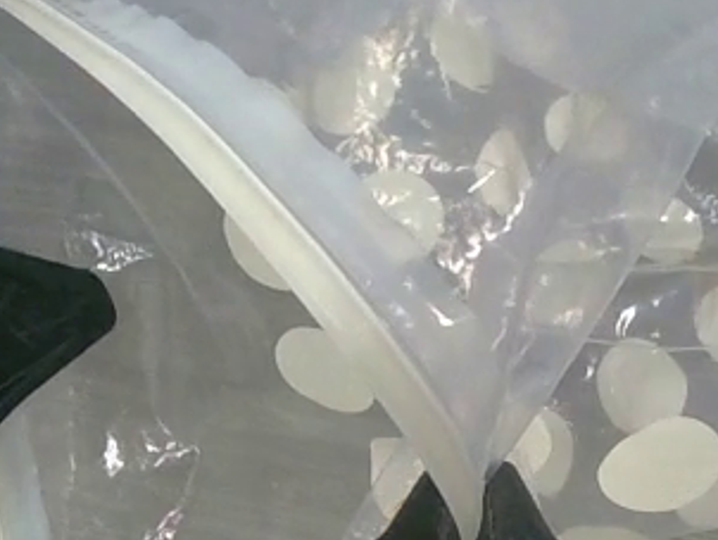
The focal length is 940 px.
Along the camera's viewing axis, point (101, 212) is 35 centimeters out.
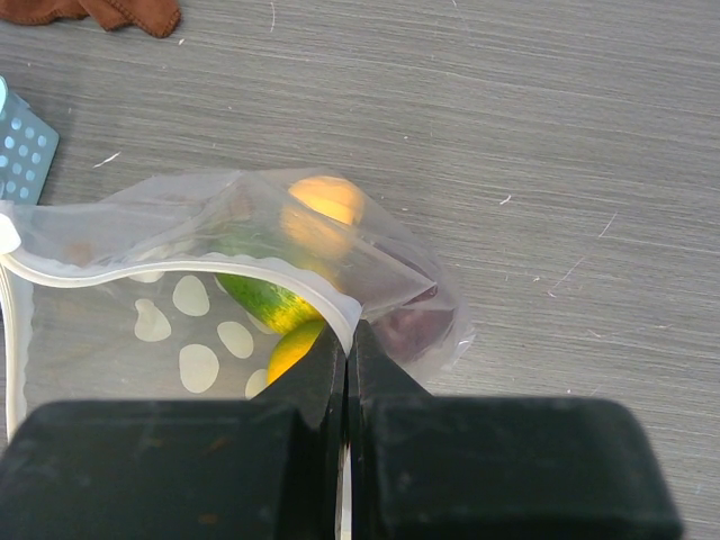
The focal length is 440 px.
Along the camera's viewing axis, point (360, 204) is 37 centimeters out.
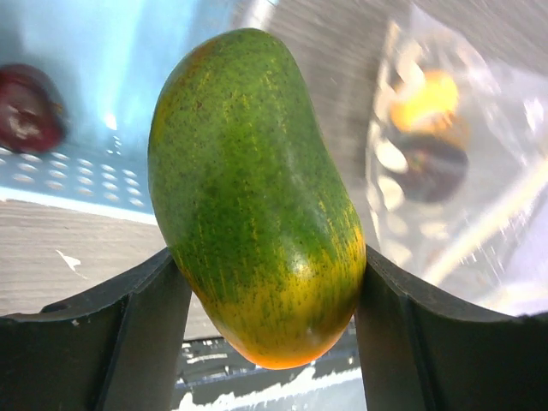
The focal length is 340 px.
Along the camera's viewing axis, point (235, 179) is 9 centimeters out.
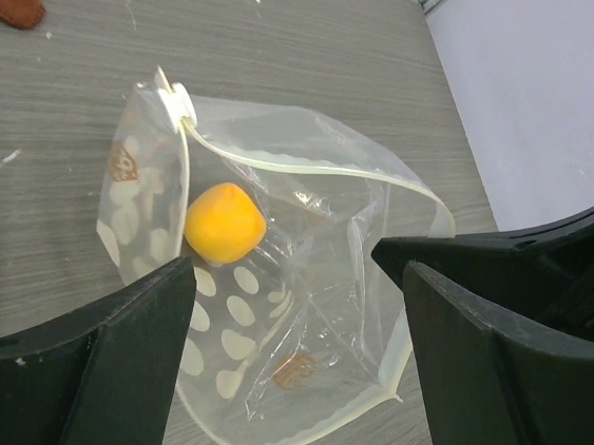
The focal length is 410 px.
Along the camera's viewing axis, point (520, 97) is 70 centimeters out.
